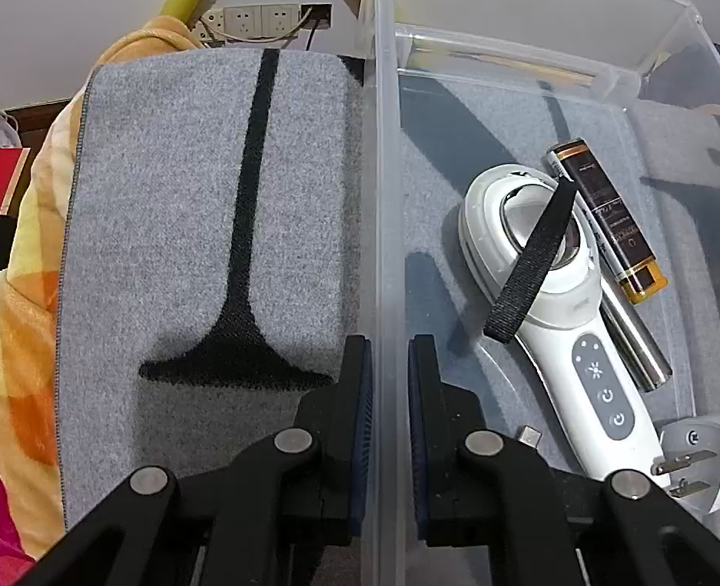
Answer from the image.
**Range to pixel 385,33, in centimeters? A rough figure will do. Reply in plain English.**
Measured from the camera, pixel 385,33 is 12 cm away.

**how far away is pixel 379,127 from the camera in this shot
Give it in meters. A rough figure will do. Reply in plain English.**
From the viewpoint of this photo, pixel 379,127 is 0.11 m away.

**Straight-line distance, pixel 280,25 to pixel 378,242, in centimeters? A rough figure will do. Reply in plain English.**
The straight-line distance between pixel 280,25 and pixel 378,242 is 103 cm.

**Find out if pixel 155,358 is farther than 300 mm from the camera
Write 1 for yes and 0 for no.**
0

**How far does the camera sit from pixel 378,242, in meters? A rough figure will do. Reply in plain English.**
The distance from the camera to pixel 378,242 is 0.11 m.

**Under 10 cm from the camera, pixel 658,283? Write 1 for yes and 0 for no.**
0

